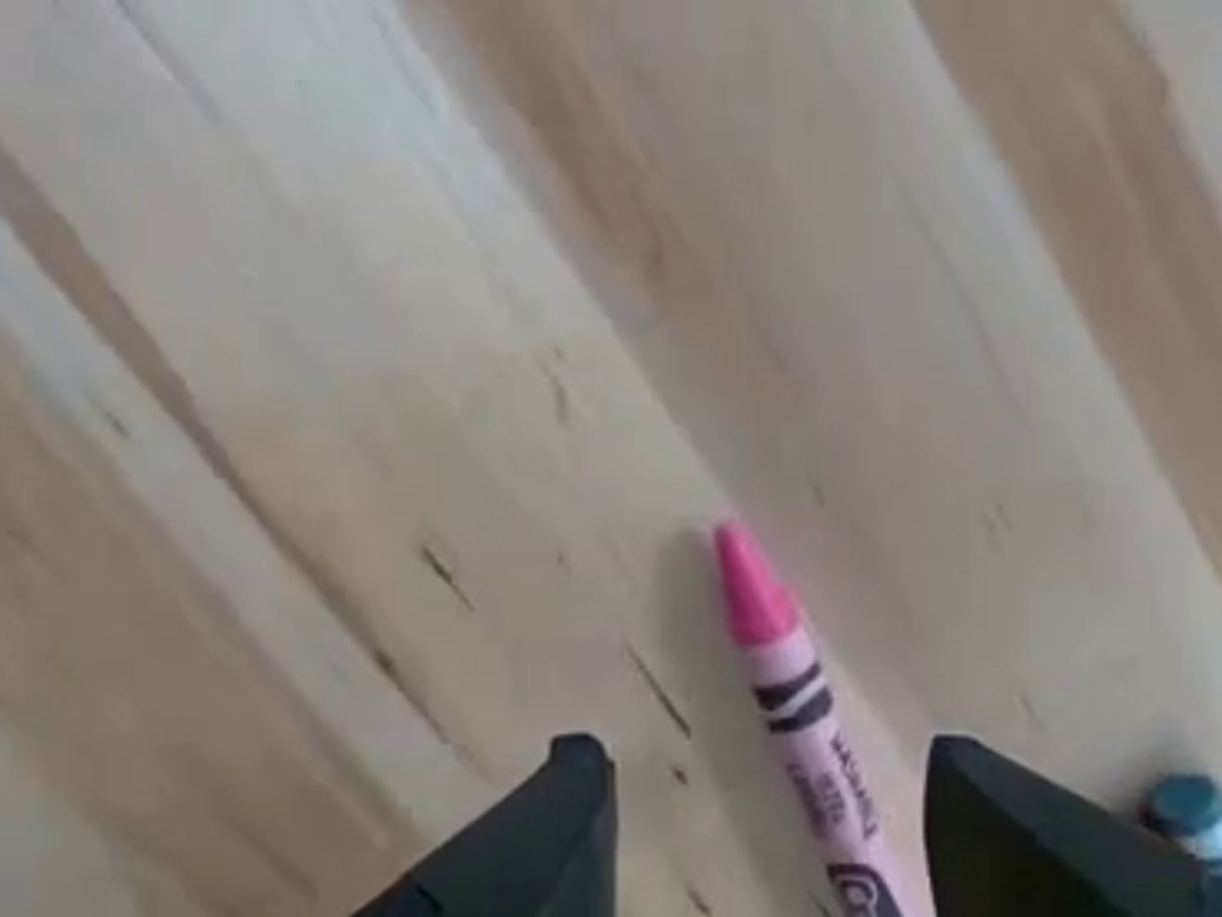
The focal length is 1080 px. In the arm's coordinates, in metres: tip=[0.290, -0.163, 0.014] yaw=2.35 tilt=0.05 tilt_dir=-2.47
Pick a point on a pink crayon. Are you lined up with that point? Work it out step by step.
Pink crayon: pixel (841, 842)
Going straight down, the gripper lands at: (770, 697)
Gap right in the picture ≈ 0.009 m
Gap up in the picture ≈ -0.020 m
Picture right, in the arm's axes = (cos(yaw), sin(yaw)) = (cos(2.35), sin(2.35)) = (-0.703, 0.711)
Picture up, in the arm's axes = (-sin(yaw), cos(yaw)) = (-0.711, -0.703)
Move = gap right × picture right + gap up × picture up = 0.009 × (-0.703, 0.711) + (-0.020) × (-0.711, -0.703) = (0.008, 0.020) m
New position = tip + move = (0.290, -0.163) + (0.008, 0.020) = (0.298, -0.143) m
Distance to move = √(0.008² + 0.020²) = 0.022 m
Lined up (within 0.02 m)? 0.022 ≥ 0.02, so no
